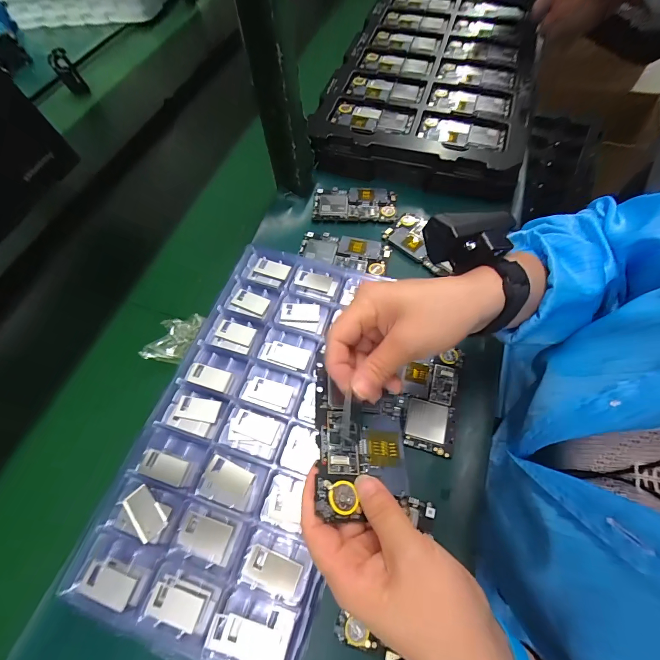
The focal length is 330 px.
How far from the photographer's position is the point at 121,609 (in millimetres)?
268

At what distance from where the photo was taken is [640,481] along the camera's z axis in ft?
0.592

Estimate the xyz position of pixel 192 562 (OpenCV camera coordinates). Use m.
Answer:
(-0.118, 0.199, 0.283)

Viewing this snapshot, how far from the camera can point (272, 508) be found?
0.970 feet

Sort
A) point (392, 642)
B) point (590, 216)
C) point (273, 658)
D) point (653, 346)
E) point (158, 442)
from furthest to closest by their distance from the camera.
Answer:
point (158, 442), point (590, 216), point (273, 658), point (653, 346), point (392, 642)

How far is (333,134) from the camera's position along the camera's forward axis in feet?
1.665

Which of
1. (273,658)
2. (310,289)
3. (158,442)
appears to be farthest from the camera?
(310,289)

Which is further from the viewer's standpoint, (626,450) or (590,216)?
(590,216)

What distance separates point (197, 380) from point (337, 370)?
0.196 m

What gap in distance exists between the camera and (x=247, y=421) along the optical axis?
1.088 feet

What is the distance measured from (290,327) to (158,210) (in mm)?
757

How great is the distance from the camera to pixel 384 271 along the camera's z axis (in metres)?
0.451

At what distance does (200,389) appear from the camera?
34.8cm

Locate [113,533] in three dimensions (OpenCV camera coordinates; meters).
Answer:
(-0.191, 0.180, 0.292)

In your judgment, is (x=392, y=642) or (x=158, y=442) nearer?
(x=392, y=642)

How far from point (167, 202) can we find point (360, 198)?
2.154 feet

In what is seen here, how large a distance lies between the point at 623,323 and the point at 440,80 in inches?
21.90

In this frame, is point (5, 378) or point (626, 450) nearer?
point (626, 450)

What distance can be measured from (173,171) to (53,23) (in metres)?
0.517

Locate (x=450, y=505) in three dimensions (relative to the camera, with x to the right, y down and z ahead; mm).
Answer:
(117, 171, 322)

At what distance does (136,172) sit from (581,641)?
105.7 cm

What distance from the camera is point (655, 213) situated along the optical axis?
24.2 cm

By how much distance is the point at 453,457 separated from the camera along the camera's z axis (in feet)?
1.114
